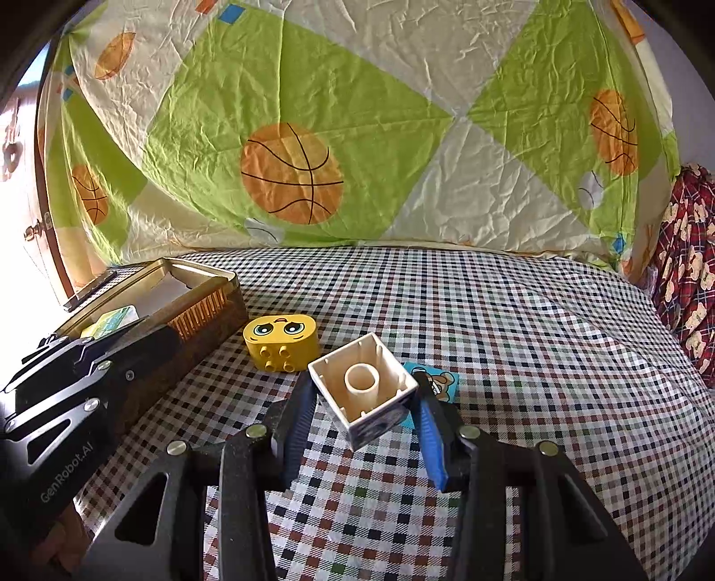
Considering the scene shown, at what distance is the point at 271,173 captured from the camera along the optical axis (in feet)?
1.131

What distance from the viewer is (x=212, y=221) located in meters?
0.413

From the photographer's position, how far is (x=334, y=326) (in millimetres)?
264

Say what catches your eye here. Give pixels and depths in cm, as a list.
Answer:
- blue block (440, 385): 15.9 cm
- yellow block (281, 342): 20.0 cm
- white block (364, 393): 9.4 cm
- checked bench (513, 313): 26.9 cm
- gold tin box (209, 286): 14.9 cm

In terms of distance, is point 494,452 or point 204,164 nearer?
point 494,452

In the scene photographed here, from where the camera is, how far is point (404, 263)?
37.9cm

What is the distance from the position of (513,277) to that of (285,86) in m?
0.405

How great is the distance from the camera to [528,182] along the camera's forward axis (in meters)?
0.318

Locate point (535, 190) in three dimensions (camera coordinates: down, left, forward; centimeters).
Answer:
(-17.5, -26.0, 32.2)

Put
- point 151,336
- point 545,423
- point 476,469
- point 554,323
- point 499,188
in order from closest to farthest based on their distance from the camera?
1. point 476,469
2. point 151,336
3. point 545,423
4. point 554,323
5. point 499,188

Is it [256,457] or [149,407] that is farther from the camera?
[149,407]

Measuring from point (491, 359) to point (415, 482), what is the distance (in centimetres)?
12.6

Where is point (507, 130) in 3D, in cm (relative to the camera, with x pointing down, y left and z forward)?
(-24.6, -20.4, 28.2)

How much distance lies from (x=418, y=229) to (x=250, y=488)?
386 millimetres

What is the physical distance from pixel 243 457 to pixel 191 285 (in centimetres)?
33.6

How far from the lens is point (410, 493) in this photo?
5.03 inches

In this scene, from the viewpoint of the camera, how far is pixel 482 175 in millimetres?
326

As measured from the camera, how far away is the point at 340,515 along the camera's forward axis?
11.7 cm
